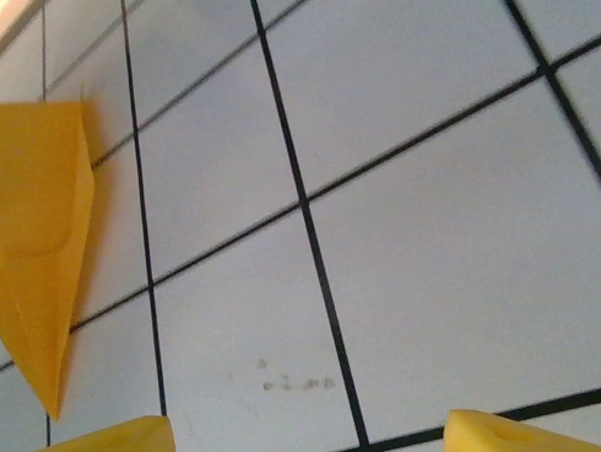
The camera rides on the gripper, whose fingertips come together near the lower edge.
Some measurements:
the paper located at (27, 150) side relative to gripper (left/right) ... Left
